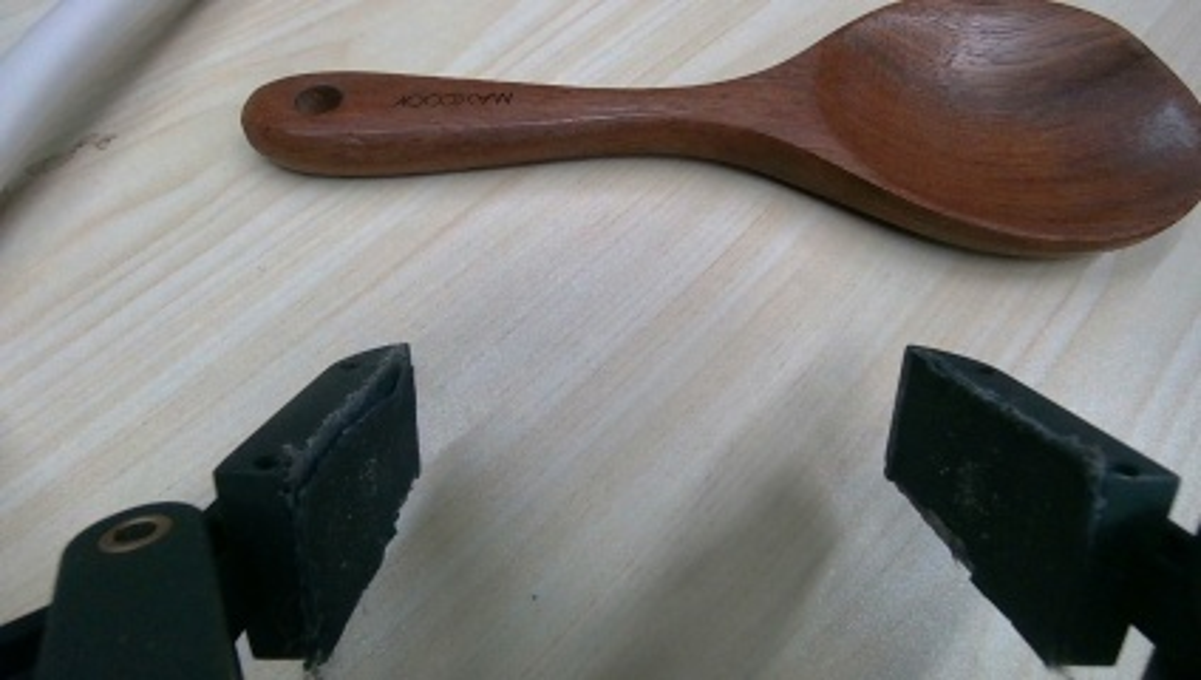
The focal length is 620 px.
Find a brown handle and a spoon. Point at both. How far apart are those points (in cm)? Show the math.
Brown handle: at (335, 123), depth ≈ 13.3 cm
Spoon: at (989, 120), depth ≈ 15.0 cm
Gap across the image ≈ 15.4 cm
Depth gap = 15.0 − 13.3 = 1.7 cm
Total distance = √(gap across the image² + depth gap²) = √(15.4² + 1.7²) = 15.5 cm
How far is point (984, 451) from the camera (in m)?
0.076
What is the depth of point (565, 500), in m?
0.114
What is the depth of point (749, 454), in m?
0.119
